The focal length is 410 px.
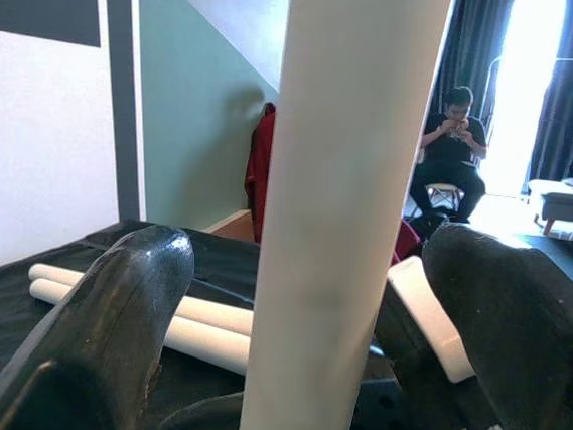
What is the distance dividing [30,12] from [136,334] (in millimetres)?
785

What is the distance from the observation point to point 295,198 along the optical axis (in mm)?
79

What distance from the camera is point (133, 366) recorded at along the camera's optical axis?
0.069 metres

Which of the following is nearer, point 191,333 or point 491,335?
point 491,335

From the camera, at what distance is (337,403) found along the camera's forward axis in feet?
0.319

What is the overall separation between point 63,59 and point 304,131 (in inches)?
32.31

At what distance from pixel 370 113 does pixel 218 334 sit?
1.266ft

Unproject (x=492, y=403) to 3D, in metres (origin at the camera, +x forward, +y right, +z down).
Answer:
(0.080, 0.040, 0.037)

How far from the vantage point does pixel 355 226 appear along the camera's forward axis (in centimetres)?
8.1

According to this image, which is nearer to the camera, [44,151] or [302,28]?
[302,28]

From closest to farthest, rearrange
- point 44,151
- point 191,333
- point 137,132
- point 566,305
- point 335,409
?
1. point 566,305
2. point 335,409
3. point 191,333
4. point 44,151
5. point 137,132

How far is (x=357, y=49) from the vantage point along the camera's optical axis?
2.78 inches

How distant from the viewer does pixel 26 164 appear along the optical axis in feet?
2.228

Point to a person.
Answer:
[451, 159]

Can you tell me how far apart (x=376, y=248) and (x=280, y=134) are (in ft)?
0.101

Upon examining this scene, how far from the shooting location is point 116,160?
90.9 centimetres

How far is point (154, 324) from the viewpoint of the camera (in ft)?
0.259

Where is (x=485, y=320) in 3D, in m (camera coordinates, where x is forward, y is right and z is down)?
(0.081, 0.040, 0.021)
